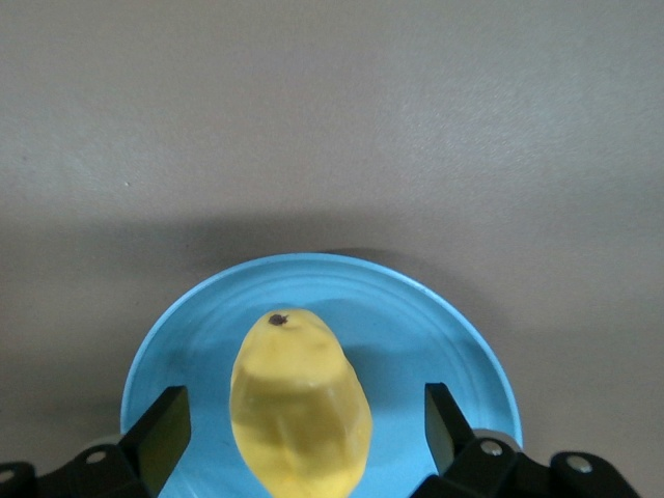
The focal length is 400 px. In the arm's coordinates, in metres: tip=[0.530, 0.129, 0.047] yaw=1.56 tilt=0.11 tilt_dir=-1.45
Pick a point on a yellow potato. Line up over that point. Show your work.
Yellow potato: pixel (301, 410)
Going straight down, the gripper lands at: (308, 396)
Offset right in the image: about -0.002 m
Offset up in the image: about -0.003 m
Image right, in the arm's axes = (cos(yaw), sin(yaw)) = (cos(1.56), sin(1.56)) = (0.011, 1.000)
Image up, in the arm's axes = (-sin(yaw), cos(yaw)) = (-1.000, 0.011)
Move = offset right * image right + offset up * image up = -0.002 * (0.011, 1.000) + (-0.003) * (-1.000, 0.011) = (0.003, -0.002) m
Target = tip + move = (0.530, 0.129) + (0.003, -0.002) = (0.533, 0.127) m
Length of the move = sqrt(0.003^2 + (-0.002)^2) = 0.004 m
Lined up already (within 0.02 m)? 0.004 < 0.02, so yes
